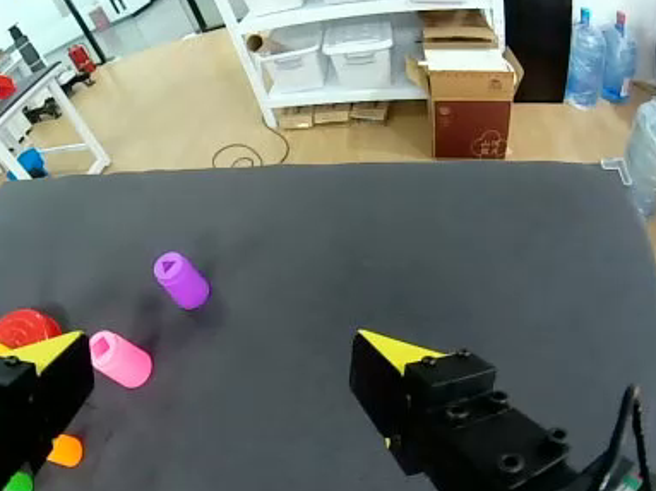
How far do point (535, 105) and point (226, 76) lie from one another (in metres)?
2.024

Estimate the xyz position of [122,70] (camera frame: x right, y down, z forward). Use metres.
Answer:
(-2.070, -1.841, 3.019)

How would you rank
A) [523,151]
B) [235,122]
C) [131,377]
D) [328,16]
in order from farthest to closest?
1. [235,122]
2. [523,151]
3. [328,16]
4. [131,377]

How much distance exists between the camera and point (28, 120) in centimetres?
262.8

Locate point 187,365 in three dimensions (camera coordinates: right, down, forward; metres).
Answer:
(-0.120, 0.111, 0.296)

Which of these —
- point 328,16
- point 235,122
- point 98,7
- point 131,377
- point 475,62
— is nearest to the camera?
point 131,377

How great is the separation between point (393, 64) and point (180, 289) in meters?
1.651

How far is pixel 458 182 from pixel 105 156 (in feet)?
7.325

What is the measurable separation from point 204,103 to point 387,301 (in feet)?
7.300

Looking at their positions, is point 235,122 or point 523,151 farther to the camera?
point 235,122

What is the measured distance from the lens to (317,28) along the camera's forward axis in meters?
1.567

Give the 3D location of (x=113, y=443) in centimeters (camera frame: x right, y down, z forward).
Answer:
(-17.7, 18.8, 25.0)

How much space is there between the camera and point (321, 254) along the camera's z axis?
0.346 metres

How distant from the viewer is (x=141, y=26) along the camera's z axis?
3181mm

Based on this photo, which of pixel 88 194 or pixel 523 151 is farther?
pixel 523 151

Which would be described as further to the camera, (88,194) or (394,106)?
(394,106)

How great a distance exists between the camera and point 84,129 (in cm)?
174.4

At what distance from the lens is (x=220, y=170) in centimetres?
45.0

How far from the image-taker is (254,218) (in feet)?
1.272

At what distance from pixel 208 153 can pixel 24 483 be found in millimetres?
1779

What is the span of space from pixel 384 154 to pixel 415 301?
52.50 inches

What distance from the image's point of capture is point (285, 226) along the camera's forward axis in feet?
1.227

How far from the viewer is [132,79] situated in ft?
9.091
